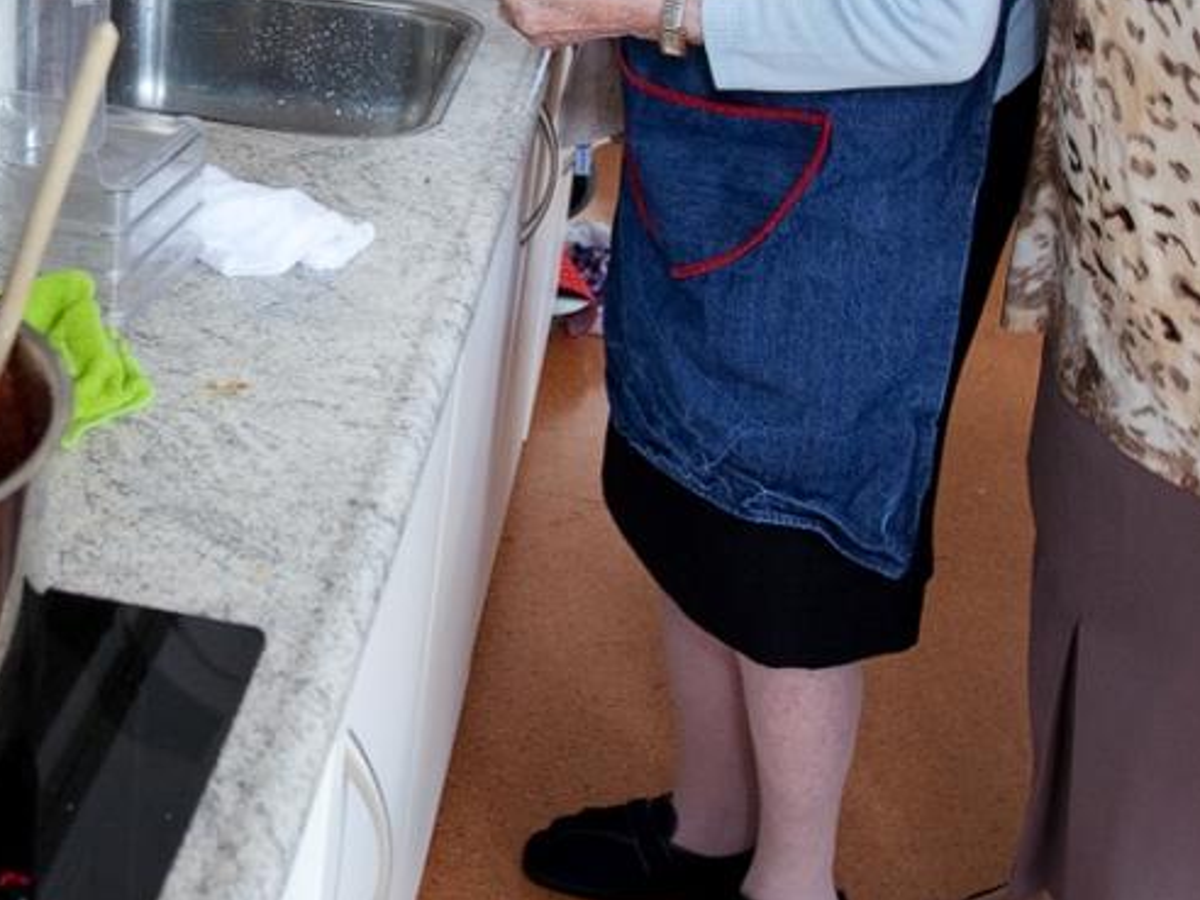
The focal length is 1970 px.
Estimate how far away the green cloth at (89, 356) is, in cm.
112.7
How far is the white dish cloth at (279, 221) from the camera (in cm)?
136.3
